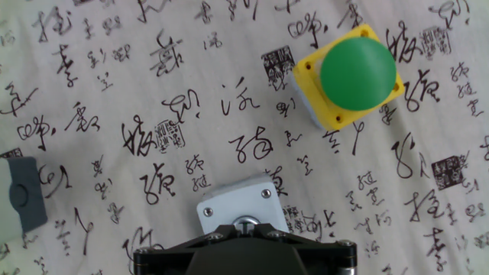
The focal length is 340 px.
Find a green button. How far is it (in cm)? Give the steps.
Location: (357, 76)
Edges: (320, 74), (396, 74)
Size in the image = 396 - 320 = 76 px
Physical size: about 5.9 cm
Distance = focal length * physical size / size in the image = 340 * 5.9 / 76 = 26.4 cm
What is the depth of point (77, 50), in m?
0.359
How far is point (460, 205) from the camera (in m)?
0.361
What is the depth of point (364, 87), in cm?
27.4
